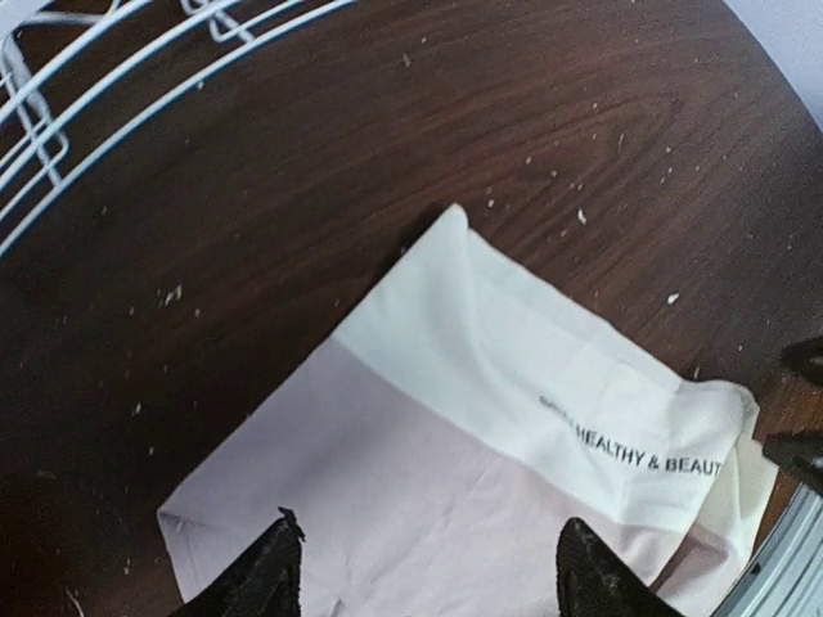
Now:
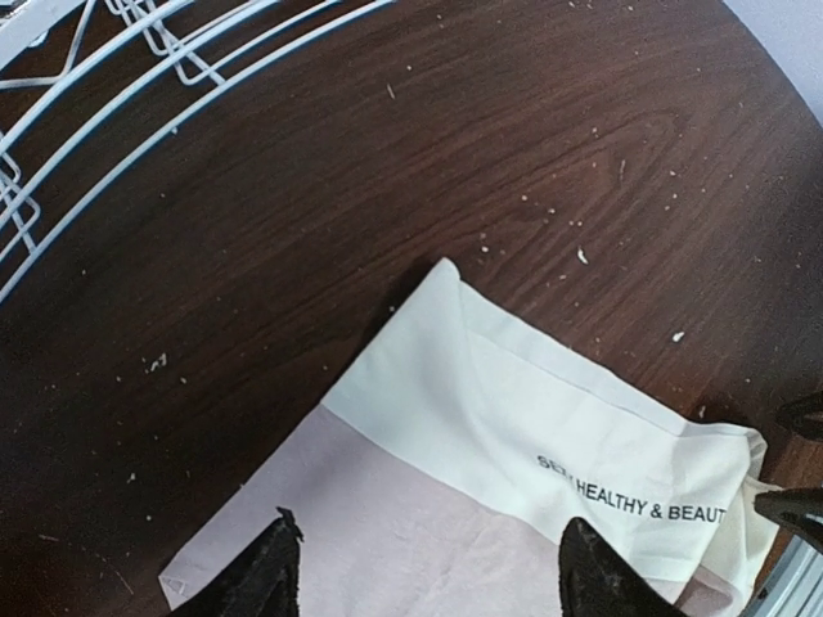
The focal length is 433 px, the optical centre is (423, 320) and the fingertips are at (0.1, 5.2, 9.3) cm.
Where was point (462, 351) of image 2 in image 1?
[470, 293]
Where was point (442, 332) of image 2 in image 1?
[450, 274]
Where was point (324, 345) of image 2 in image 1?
[337, 281]
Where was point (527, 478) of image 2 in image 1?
[530, 419]
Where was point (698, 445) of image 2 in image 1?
[694, 401]
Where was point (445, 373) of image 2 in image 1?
[453, 311]
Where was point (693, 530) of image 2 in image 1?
[690, 482]
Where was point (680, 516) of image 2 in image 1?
[678, 467]
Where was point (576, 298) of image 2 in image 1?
[576, 254]
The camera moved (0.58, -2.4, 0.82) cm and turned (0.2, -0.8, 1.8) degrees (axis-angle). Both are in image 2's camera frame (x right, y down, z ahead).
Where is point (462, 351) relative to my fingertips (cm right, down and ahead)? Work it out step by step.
Match in image 1: (470, 293)
Lens distortion: small
With the camera's turn undone = (470, 293) rotated by (-0.2, 0.8, -1.8) degrees = (475, 293)
Parallax in y = 293 - 351 = -58 px
Pixels from centre = 293 - 320 = -27 px
Depth = (focal length * move down - pixels from centre * move ahead) / parallax = (433 * (-2.4) - (-27) * 0.82) / (-58) = (-1039.2 - (-22.14)) / (-58) = -1017.06 / (-58) = 17.5 cm
Right of the camera = (x - centre x) * depth / focal length = (462 - 423) * 17.5 / 433 = 1.6 cm
Down from the camera = (y - centre y) * depth / focal length = (351 - 320) * 17.5 / 433 = 1.3 cm
From the fingertips = (right, down, depth) - fingertips = (1.6, 1.3, 17.5) - (0.1, 5.2, 9.3) = (1.5, -3.9, 8.2) cm
Between the fingers? no
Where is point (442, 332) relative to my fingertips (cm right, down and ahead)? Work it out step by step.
Match in image 1: (450, 274)
Lens distortion: small
With the camera's turn undone = (450, 274) rotated by (-0.2, 0.8, -1.8) degrees = (455, 275)
Parallax in y = 275 - 332 = -57 px
Pixels from centre = 275 - 320 = -45 px
Depth = (focal length * move down - pixels from centre * move ahead) / parallax = (433 * (-2.4) - (-45) * 0.82) / (-57) = (-1039.2 - (-36.9)) / (-57) = -1002.3 / (-57) = 17.6 cm
Right of the camera = (x - centre x) * depth / focal length = (442 - 423) * 17.6 / 433 = 0.8 cm
Down from the camera = (y - centre y) * depth / focal length = (332 - 320) * 17.6 / 433 = 0.5 cm
From the fingertips = (right, down, depth) - fingertips = (0.8, 0.5, 17.6) - (0.1, 5.2, 9.3) = (0.7, -4.7, 8.3) cm
Between the fingers? no
